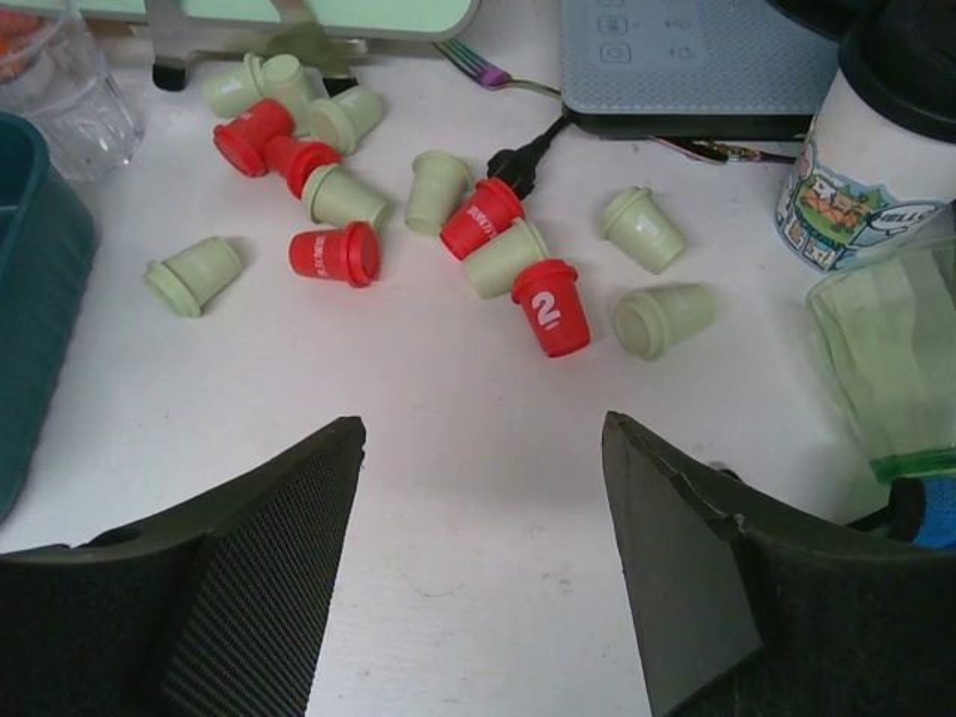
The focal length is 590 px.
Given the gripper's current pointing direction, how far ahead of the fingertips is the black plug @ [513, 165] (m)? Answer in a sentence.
Counting only the direction the gripper points, the black plug @ [513, 165] is ahead of the jaw tips by 0.22 m.
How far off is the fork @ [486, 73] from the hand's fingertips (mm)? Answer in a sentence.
Measured at the fingertips, my distance to the fork @ [486, 73] is 328 mm.
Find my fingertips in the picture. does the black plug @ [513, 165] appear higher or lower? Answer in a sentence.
The black plug @ [513, 165] is higher in the picture.
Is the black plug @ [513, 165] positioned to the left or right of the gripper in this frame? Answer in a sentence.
For alignment with the black plug @ [513, 165], the direction of travel is right.
